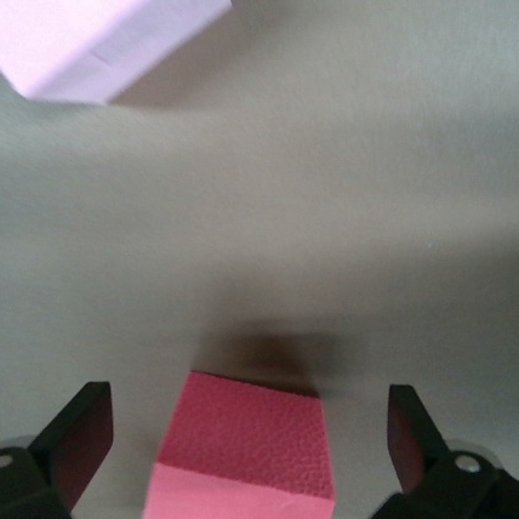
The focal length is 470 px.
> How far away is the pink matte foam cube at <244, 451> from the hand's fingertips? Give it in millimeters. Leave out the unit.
15
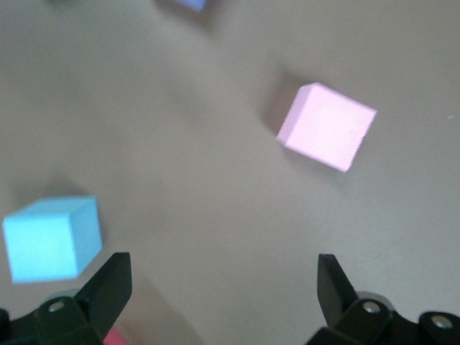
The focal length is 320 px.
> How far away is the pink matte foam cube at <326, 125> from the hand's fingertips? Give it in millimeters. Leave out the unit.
168
